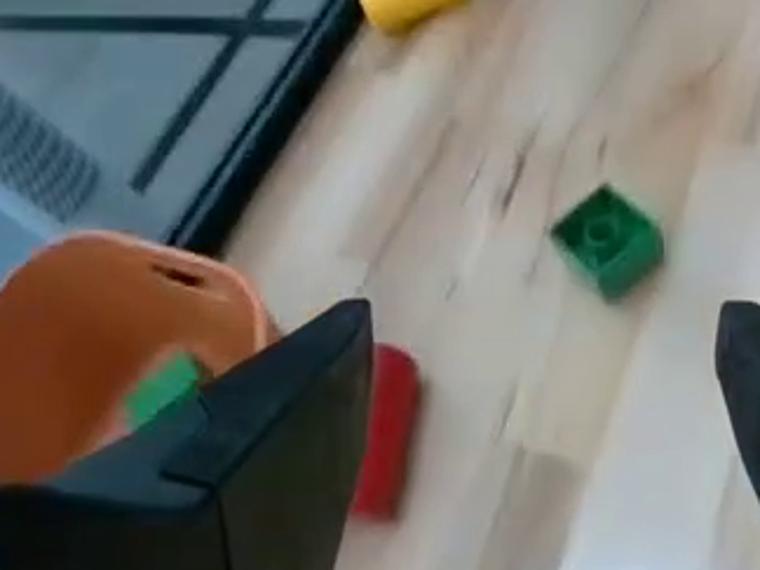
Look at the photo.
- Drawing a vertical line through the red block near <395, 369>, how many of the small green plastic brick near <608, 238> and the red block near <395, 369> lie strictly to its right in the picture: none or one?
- one
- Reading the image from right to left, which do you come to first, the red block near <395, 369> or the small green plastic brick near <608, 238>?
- the small green plastic brick
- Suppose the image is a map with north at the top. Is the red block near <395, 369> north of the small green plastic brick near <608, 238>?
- no
